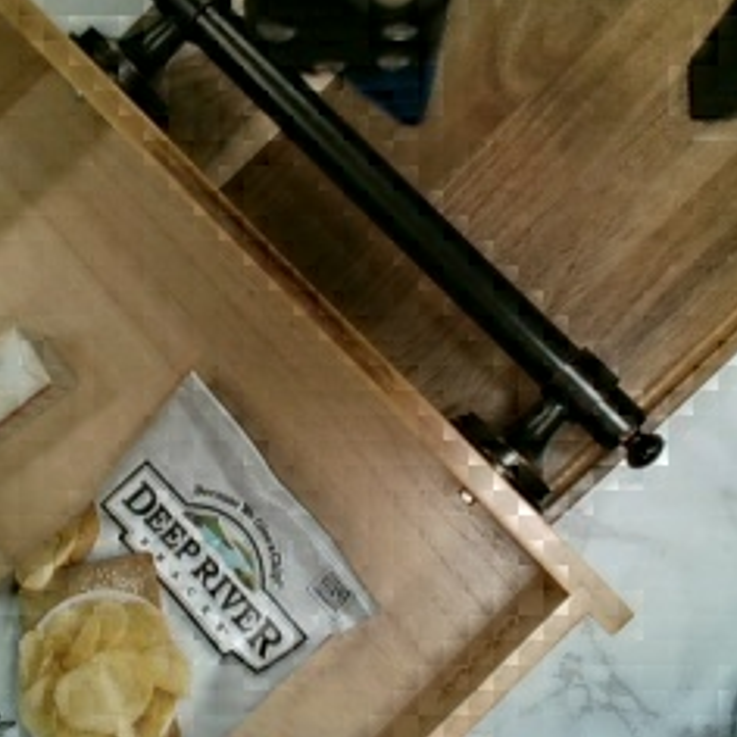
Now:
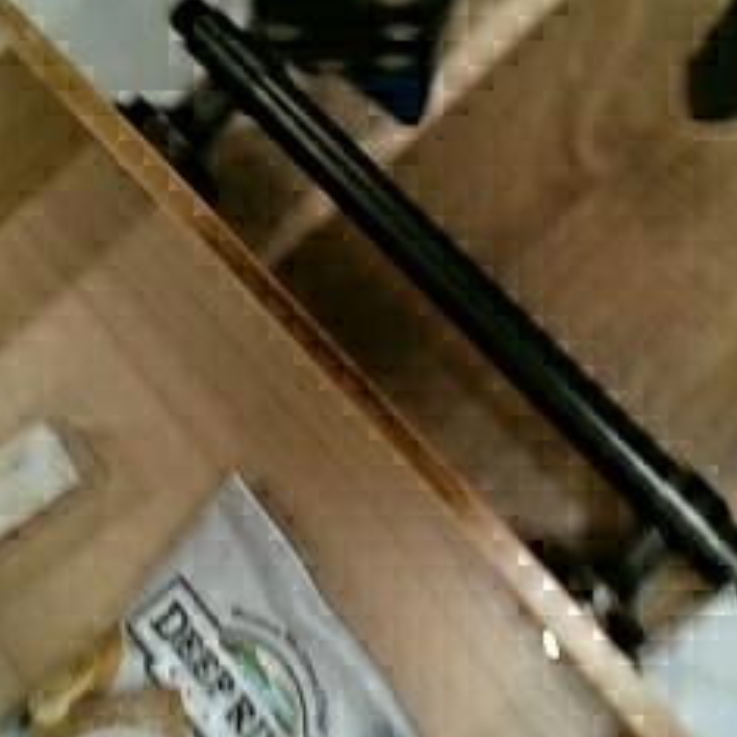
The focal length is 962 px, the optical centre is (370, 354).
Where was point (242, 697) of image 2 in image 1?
[206, 559]
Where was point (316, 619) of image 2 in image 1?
[269, 494]
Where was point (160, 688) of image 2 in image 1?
[135, 554]
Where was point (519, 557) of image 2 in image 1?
[445, 433]
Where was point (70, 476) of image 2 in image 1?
[42, 377]
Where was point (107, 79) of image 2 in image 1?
[58, 3]
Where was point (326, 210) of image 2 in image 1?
[274, 135]
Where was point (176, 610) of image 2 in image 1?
[145, 489]
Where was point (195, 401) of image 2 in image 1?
[154, 308]
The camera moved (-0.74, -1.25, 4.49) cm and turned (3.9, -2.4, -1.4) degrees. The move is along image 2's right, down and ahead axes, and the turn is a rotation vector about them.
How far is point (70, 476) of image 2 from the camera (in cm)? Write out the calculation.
Match in image 1: (42, 377)
Lens distortion: small
Without the rotation = (42, 377) rotated by (-3.9, 2.4, 1.4) degrees = (84, 435)
Disparity in y = 435 - 476 = -41 px
Pixels from centre = 435 - 354 = 81 px
Depth = (focal length × move down - pixels from centre × move ahead) / disparity = (962 × (-1.25) - 81 × 4.49) / (-41) = (-1202.5 - 363.69) / (-41) = -1566.19 / (-41) = 38.2 cm
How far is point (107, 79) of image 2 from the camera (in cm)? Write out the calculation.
Match in image 1: (58, 3)
Lens distortion: small
Without the rotation = (58, 3) rotated by (-3.9, 2.4, 1.4) degrees = (116, 73)
Disparity in x = 116 - 107 = 9 px, too small to triangulate
Depth ≈ 45.9 cm
